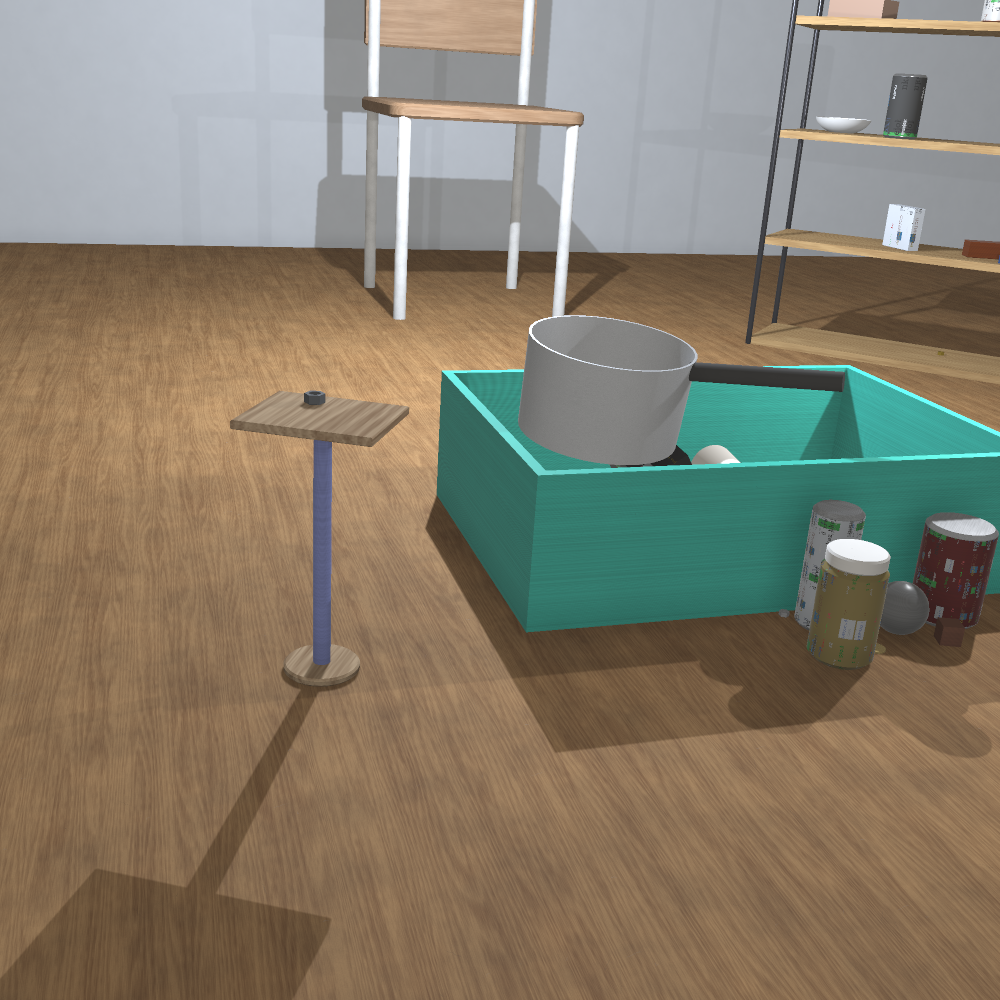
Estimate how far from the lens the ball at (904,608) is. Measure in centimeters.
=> It's roughly 116.3 centimetres from the lens.
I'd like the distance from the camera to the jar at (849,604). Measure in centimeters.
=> Approximately 108.4 centimetres.
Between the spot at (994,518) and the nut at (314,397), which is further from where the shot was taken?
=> Looks like the spot at (994,518).
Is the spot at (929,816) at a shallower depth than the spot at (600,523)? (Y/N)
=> Y
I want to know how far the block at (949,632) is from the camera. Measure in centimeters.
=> Depth: 117.1 centimetres.
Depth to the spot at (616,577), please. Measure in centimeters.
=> Close to 115.6 centimetres.
